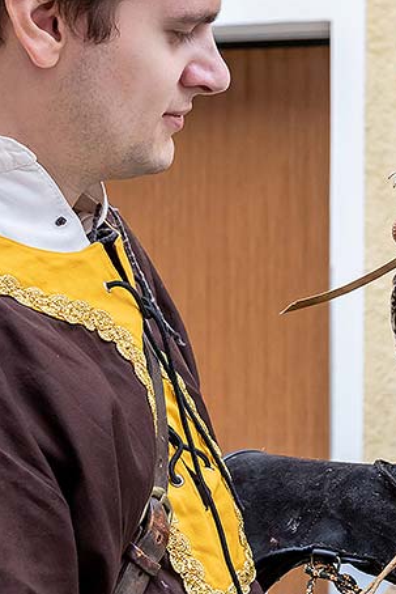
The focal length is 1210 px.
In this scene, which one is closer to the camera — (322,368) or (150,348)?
(150,348)

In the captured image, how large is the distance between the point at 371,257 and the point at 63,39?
4090 millimetres

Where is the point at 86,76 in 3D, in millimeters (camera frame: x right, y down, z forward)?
(-99, -197, 1088)

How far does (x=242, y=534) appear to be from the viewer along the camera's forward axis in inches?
54.1

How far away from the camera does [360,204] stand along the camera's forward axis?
5051 millimetres

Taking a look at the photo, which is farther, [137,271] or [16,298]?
[137,271]

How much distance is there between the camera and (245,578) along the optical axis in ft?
4.34

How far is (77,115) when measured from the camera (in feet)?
3.63

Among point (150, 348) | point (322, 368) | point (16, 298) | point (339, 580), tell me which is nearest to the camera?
point (16, 298)

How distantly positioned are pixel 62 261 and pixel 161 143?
0.49 feet

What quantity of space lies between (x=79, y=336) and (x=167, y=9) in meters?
0.31

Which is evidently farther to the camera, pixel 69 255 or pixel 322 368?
pixel 322 368

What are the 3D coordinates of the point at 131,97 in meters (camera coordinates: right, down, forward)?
(-0.06, -0.18, 1.11)

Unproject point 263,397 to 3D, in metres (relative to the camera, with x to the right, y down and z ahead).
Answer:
(0.31, 0.47, 5.69)

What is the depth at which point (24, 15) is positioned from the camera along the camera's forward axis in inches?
41.6

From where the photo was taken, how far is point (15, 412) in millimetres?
945

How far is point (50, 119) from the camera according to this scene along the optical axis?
43.4 inches

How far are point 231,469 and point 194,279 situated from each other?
149 inches

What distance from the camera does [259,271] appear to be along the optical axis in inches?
222

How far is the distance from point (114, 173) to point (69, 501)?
34 cm

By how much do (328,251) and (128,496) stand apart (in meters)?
4.44

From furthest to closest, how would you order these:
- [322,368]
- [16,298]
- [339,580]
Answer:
1. [322,368]
2. [339,580]
3. [16,298]

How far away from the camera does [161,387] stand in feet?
4.05
